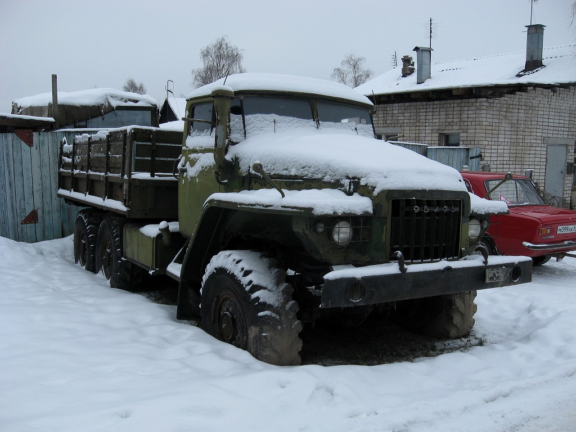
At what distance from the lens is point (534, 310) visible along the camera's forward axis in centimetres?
574

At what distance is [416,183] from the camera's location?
378 cm

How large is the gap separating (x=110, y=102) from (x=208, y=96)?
935cm

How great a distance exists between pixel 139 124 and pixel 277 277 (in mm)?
10742

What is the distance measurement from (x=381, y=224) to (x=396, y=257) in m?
0.28

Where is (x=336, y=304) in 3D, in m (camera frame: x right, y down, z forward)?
(0.31, 0.58, 3.36)

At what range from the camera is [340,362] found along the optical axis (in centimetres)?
434

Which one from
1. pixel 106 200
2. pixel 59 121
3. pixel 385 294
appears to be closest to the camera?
pixel 385 294

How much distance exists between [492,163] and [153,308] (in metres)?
13.3

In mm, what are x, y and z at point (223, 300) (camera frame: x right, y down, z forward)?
(-541, 706, 4324)

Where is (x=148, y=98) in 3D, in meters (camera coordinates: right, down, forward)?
(-3.74, -3.16, 13.82)

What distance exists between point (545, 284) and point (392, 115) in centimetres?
1175

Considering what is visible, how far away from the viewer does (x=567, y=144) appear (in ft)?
57.6

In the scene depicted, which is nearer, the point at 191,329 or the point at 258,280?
the point at 258,280

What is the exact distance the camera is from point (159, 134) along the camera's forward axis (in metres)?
6.21

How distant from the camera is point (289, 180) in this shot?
4.07 metres

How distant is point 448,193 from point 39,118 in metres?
9.69

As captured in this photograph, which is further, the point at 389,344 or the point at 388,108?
the point at 388,108

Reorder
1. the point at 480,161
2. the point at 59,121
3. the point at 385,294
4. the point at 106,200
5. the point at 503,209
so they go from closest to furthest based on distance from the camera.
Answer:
1. the point at 385,294
2. the point at 503,209
3. the point at 106,200
4. the point at 59,121
5. the point at 480,161

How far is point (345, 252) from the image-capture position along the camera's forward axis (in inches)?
144

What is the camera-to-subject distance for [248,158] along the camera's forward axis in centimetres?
443

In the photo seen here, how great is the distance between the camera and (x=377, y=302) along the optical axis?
345 cm

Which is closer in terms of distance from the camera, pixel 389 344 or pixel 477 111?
pixel 389 344
